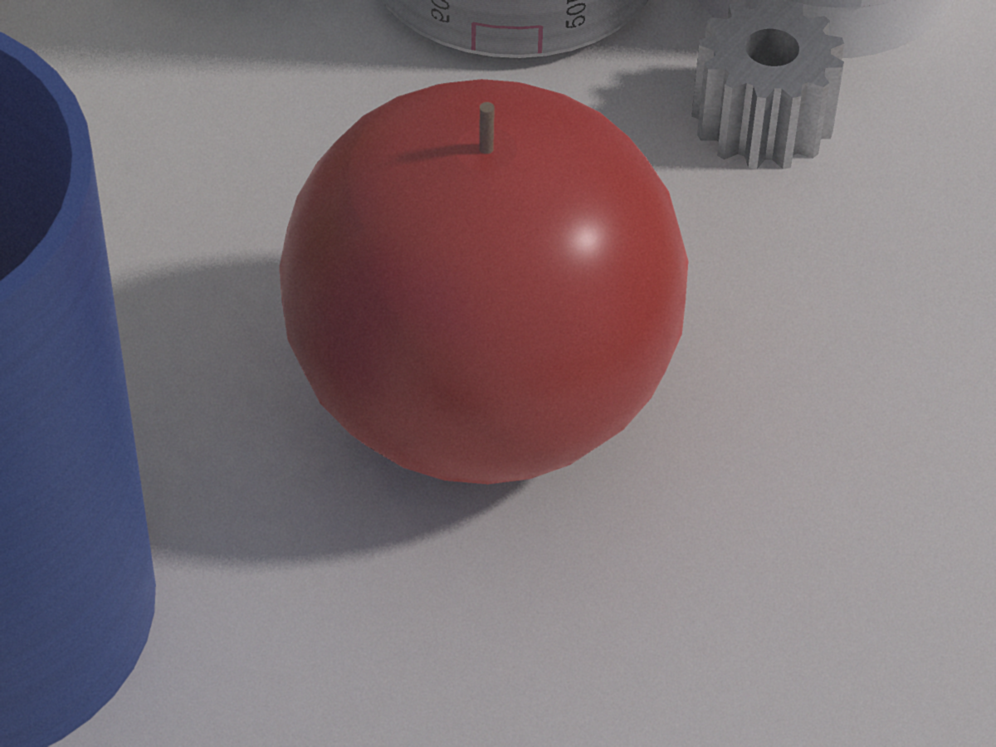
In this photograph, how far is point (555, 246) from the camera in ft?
1.49

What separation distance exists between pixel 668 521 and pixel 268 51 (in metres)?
0.15

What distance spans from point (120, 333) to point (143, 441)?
0.092 feet

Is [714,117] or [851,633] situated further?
[714,117]

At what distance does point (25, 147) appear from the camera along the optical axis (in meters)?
0.43

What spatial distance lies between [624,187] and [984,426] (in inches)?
3.78

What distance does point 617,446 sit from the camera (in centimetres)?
50.7

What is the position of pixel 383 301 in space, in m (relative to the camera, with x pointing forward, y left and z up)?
(0.455, 0.020, 0.012)

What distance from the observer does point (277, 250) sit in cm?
53.8

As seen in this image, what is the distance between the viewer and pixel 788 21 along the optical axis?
55.3 centimetres

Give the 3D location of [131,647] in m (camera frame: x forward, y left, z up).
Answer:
(0.468, 0.065, -0.049)

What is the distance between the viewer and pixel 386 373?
1.504ft

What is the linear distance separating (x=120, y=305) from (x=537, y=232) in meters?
0.11

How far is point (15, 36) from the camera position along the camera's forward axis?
22.71 inches

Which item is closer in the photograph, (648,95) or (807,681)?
(807,681)

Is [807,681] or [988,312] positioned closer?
[807,681]

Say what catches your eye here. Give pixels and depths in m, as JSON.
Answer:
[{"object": "gear", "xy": [767, 83], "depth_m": 0.541}]

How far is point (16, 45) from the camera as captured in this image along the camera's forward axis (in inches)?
16.22
